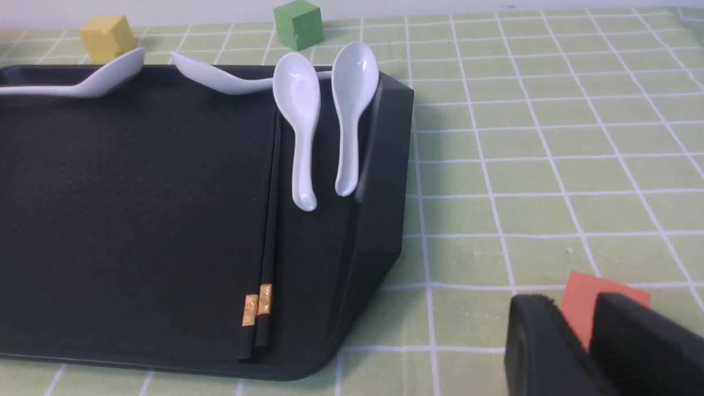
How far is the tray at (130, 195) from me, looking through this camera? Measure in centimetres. 36.1 centimetres.
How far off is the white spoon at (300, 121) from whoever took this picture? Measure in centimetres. 39.2 centimetres.
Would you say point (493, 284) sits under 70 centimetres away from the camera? Yes.
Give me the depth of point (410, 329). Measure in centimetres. 26.7 centimetres.
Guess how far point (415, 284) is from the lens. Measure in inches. 11.4 inches.
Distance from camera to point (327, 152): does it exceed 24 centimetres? Yes.
